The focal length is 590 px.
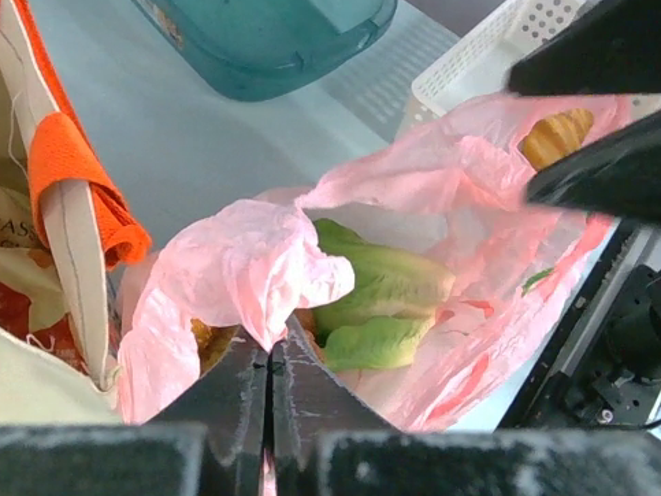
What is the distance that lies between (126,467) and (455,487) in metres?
0.018

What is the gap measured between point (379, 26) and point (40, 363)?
0.517m

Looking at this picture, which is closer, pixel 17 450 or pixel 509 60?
pixel 17 450

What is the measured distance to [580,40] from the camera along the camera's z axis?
26.7 cm

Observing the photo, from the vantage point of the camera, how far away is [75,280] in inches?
10.27

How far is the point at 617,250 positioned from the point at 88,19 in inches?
24.94

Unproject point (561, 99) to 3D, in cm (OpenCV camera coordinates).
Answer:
(11.8, -7.7, 31.5)

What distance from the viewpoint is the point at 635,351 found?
542 mm

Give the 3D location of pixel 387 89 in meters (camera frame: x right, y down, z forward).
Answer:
(0.065, -0.183, 0.690)

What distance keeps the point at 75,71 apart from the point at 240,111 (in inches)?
6.98

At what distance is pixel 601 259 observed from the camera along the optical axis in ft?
2.121

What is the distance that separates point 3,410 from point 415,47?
0.644 m

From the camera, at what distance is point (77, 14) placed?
0.639m

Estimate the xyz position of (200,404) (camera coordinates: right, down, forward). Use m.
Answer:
(-0.020, 0.023, 0.087)

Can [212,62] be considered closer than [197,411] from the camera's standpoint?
No

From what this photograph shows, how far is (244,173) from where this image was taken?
58.5 cm

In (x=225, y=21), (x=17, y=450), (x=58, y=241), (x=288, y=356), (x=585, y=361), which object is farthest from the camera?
(x=225, y=21)

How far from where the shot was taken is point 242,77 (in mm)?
571

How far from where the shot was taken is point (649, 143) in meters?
0.206

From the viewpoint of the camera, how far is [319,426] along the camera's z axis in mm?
79

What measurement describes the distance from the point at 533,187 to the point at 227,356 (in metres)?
0.164

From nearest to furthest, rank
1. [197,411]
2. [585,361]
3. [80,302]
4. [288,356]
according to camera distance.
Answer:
[197,411]
[288,356]
[80,302]
[585,361]

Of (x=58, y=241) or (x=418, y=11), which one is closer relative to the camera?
(x=58, y=241)
